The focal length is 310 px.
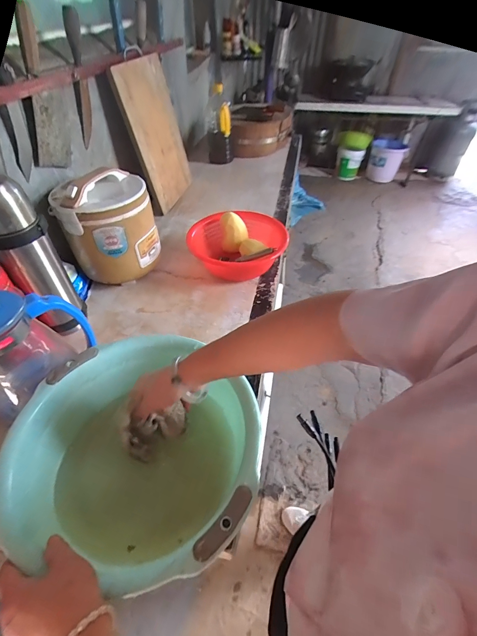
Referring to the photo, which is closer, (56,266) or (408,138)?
(56,266)

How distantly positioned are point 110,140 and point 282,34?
1.963 meters

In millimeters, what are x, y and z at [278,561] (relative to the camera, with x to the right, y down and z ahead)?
(142, 863, 1094)

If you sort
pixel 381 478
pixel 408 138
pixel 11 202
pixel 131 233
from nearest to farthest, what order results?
1. pixel 381 478
2. pixel 11 202
3. pixel 131 233
4. pixel 408 138

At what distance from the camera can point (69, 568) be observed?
0.961 feet

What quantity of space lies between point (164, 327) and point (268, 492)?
2.839ft

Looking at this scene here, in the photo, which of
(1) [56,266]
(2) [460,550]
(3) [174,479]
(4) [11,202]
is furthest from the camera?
(1) [56,266]

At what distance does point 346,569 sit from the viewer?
0.635ft

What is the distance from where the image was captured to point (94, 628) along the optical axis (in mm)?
253

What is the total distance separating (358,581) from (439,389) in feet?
0.417

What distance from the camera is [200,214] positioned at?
1.105 meters

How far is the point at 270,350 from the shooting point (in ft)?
1.202

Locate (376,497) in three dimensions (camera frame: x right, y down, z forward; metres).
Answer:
(0.092, 0.119, 0.205)

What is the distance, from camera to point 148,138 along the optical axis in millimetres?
947

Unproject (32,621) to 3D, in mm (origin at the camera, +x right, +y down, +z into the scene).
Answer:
(-172, 253, 257)

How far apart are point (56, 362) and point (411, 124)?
2596mm

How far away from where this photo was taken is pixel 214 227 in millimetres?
847

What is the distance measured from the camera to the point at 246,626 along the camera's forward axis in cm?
93.3

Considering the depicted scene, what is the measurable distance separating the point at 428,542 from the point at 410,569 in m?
0.018

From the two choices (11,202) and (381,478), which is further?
(11,202)

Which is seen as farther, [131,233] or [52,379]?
[131,233]

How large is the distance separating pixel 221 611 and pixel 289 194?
1.395 metres

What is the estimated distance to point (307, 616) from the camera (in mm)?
239
